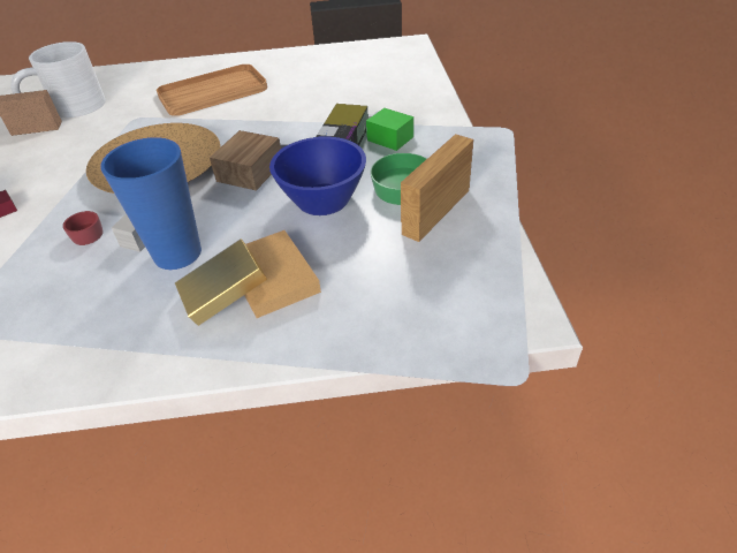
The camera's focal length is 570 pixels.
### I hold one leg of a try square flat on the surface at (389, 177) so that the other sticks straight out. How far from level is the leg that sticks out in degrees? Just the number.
89

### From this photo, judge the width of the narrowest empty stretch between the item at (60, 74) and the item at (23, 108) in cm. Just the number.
0.8

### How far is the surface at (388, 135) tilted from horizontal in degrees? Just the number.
89

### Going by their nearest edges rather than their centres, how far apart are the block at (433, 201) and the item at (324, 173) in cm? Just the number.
5.4

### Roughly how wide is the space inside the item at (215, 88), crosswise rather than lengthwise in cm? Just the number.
7.9

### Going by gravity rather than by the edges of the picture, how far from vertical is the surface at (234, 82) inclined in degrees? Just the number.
90

